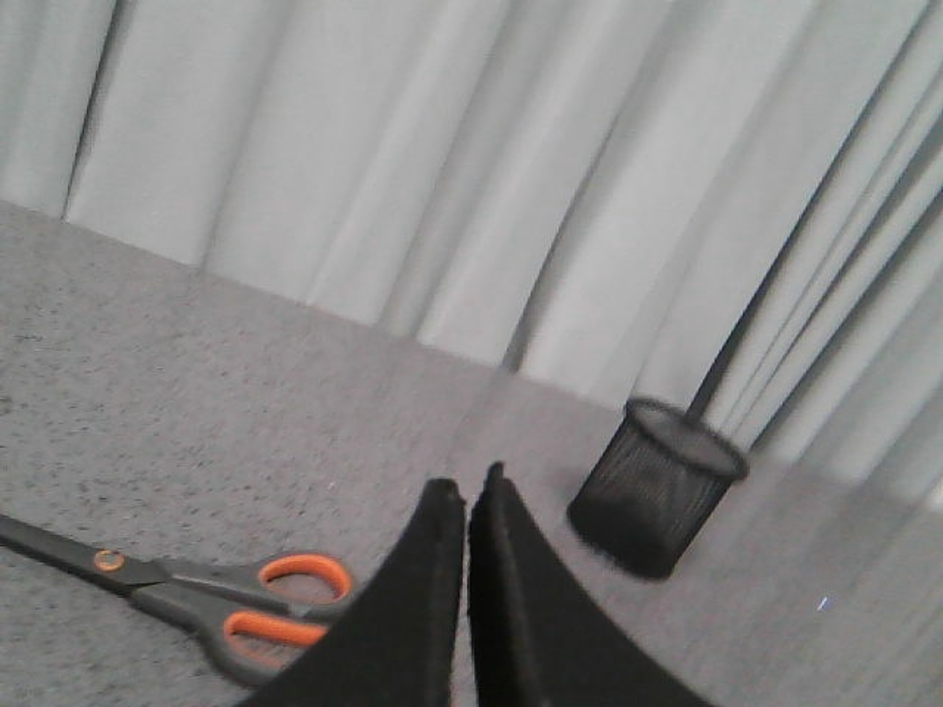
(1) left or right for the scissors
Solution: Left
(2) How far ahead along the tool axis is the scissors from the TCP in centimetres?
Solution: 15.4 cm
